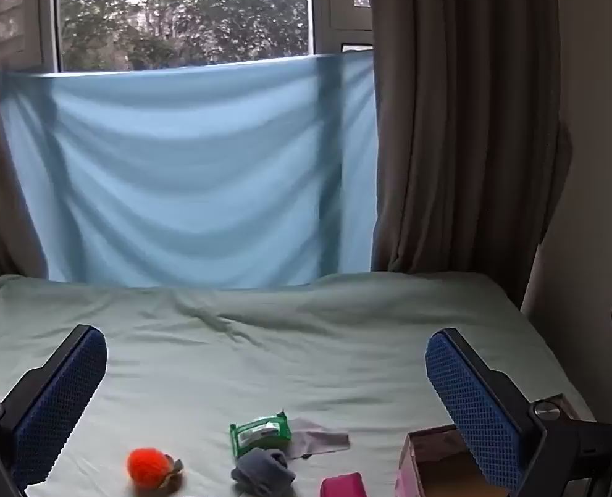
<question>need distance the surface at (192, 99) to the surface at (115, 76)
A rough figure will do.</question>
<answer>The surface at (192, 99) and the surface at (115, 76) sit about 259mm from each other.</answer>
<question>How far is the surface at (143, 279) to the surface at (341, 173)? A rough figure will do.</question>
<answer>The 3D distance between the surface at (143, 279) and the surface at (341, 173) comes to 741mm.</answer>
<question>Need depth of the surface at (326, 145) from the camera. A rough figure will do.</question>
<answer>The z-distance from the camera to the surface at (326, 145) is 1109mm.</answer>
